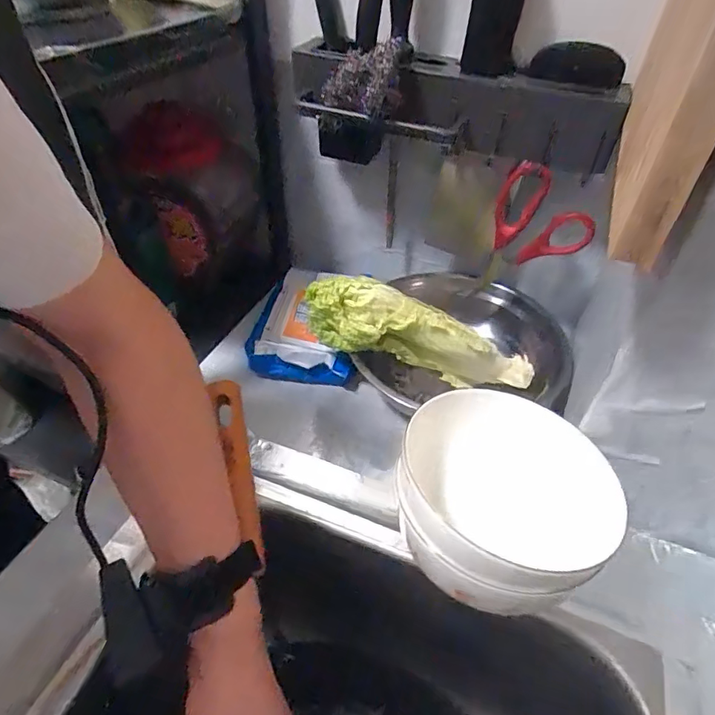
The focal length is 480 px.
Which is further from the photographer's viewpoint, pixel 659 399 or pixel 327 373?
pixel 327 373

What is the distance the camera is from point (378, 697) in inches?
16.06

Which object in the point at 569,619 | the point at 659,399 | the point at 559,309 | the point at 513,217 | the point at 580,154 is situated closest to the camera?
the point at 659,399

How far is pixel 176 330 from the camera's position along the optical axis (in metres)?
0.340

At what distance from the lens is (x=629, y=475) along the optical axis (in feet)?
1.233

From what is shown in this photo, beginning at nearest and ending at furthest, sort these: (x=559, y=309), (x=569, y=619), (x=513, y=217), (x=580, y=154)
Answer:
1. (x=569, y=619)
2. (x=580, y=154)
3. (x=513, y=217)
4. (x=559, y=309)

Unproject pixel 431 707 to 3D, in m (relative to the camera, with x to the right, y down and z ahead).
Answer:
(0.060, 0.285, 0.395)

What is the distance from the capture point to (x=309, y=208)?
0.621m

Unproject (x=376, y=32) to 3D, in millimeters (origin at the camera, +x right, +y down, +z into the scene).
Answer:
(17, -303, 447)

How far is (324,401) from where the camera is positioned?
0.515 m

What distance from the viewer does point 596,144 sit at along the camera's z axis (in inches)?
16.11

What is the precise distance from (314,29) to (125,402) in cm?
40.9

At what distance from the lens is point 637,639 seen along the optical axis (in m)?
0.350

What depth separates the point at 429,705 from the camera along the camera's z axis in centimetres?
39.6

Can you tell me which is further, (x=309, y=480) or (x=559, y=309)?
(x=559, y=309)

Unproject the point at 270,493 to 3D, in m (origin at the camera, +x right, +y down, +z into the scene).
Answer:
(-0.077, 0.120, 0.429)

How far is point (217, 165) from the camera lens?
0.606 metres

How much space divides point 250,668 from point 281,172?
517mm

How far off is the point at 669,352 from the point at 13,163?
378 mm

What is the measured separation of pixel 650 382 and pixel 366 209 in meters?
0.374

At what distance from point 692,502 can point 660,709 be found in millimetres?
142

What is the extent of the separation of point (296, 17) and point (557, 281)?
40.0 cm
